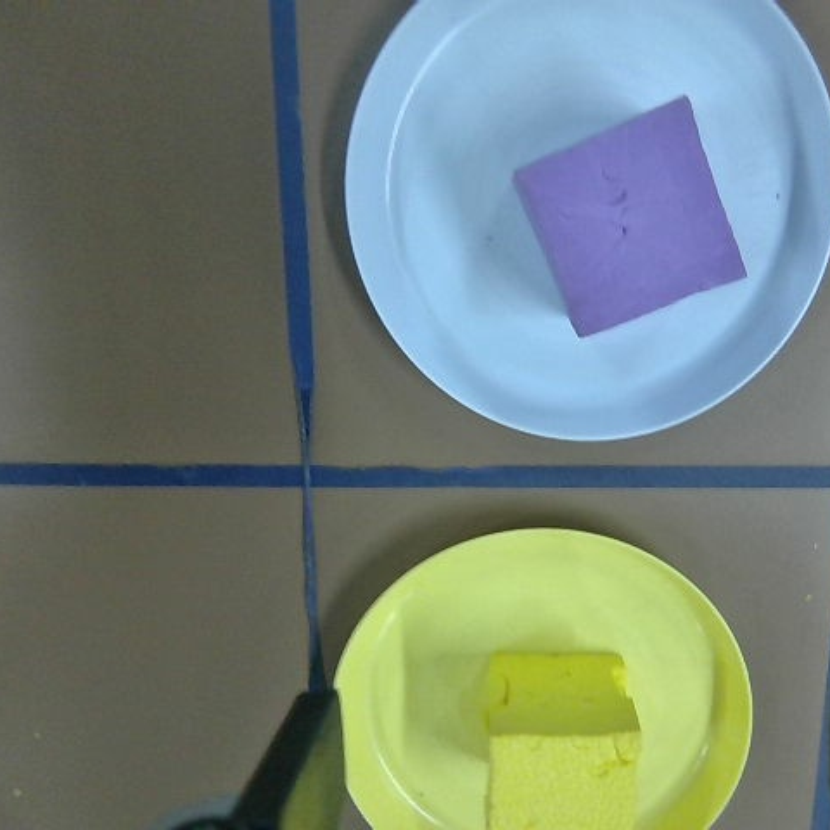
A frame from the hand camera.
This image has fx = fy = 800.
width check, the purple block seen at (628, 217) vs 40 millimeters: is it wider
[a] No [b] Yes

b

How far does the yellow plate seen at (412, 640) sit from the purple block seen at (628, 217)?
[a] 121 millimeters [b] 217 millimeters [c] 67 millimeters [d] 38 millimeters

b

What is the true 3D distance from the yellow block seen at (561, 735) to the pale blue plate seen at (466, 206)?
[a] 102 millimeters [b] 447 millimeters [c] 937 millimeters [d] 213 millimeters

d

